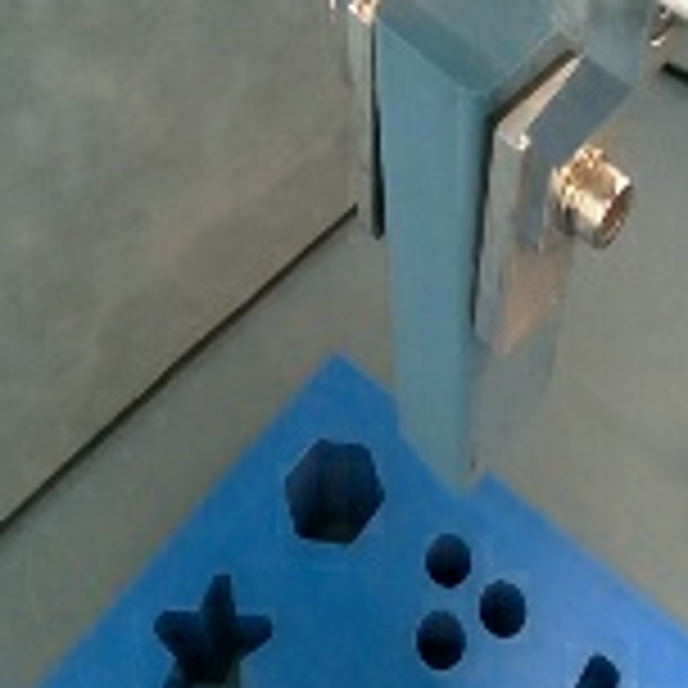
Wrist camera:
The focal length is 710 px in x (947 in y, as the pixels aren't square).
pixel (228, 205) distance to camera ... 42.9 centimeters
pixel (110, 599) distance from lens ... 34.1 centimeters
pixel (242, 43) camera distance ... 44.0 centimeters
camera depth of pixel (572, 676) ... 25.0 centimeters
